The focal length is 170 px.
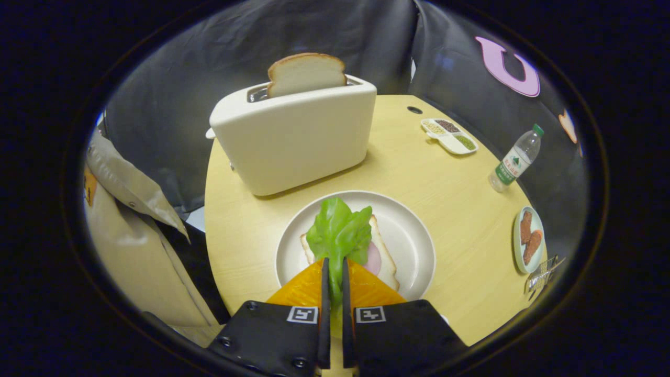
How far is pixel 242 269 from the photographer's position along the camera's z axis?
0.201 meters

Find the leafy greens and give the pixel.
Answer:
(337,233)

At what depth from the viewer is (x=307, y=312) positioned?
6.4 cm

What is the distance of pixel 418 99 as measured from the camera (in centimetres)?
56.3

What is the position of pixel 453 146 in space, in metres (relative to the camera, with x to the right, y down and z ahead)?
(0.282, -0.138, 0.343)

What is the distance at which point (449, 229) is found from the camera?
0.245m

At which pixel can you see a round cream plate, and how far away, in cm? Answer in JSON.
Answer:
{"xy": [408, 230], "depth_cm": 22.6}

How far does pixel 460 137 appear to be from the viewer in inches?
14.74

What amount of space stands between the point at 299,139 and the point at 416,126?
14.48 inches

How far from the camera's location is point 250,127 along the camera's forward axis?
148 mm

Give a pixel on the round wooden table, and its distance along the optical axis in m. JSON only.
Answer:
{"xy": [445, 177], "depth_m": 0.309}

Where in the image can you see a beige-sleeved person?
(131,235)

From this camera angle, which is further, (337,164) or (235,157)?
(337,164)

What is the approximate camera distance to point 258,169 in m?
0.209

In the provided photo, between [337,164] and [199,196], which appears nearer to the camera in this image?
[337,164]

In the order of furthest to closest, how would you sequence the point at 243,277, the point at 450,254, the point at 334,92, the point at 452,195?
the point at 452,195 > the point at 450,254 > the point at 243,277 > the point at 334,92

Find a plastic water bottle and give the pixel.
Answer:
(515, 158)

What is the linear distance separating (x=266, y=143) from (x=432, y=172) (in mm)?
310

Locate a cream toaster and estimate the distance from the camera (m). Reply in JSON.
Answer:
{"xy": [293, 139], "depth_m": 0.189}

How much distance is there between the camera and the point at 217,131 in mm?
134

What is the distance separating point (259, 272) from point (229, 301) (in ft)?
0.284

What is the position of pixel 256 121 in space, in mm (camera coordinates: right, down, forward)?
(-85, -86, 146)

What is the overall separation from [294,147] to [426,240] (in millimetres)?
222
